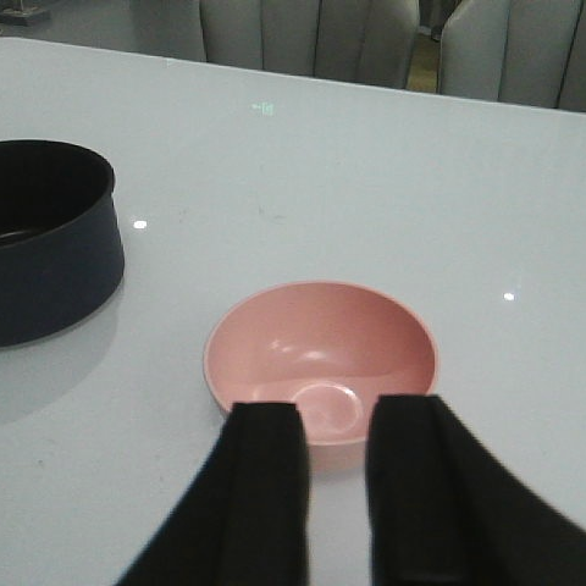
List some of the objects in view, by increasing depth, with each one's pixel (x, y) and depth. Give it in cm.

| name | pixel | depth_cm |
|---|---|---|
| pink bowl | [330, 349] | 40.3 |
| gray chair | [364, 42] | 127.4 |

